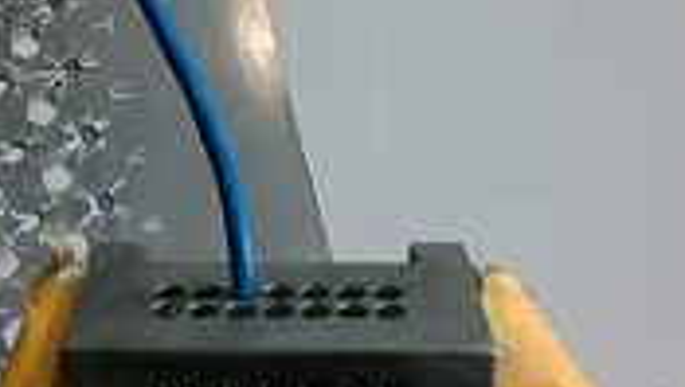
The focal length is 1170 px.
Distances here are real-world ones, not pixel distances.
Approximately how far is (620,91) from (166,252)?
844 mm

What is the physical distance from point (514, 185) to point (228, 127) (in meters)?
0.76

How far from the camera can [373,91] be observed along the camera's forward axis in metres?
1.05

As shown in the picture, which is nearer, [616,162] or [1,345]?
[1,345]

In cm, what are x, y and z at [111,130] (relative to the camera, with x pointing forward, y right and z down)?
(33.2, -6.6, -1.8)

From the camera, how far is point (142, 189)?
0.33 m

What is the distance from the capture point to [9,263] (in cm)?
32.1

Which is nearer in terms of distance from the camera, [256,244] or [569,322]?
[256,244]

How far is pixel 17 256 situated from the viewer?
321 millimetres

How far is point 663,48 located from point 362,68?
0.29 metres

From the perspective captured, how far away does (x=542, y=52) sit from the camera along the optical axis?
109.8 centimetres

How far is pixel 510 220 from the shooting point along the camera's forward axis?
106.7 centimetres

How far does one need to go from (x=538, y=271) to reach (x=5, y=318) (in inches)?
31.37

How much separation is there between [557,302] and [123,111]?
0.79m

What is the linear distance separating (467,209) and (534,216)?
0.06 meters

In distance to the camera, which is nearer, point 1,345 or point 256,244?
point 1,345

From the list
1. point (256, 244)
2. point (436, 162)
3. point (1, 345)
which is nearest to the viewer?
point (1, 345)

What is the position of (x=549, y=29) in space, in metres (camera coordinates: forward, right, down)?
(1.102, 0.191, -0.152)

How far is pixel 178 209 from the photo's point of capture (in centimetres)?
33.5

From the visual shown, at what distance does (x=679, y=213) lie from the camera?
1110 millimetres

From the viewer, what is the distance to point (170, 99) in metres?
0.34

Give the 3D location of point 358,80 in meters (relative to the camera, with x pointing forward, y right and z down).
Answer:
(1.052, 0.014, -0.102)

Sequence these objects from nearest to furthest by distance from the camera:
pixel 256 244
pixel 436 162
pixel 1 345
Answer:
pixel 1 345 < pixel 256 244 < pixel 436 162
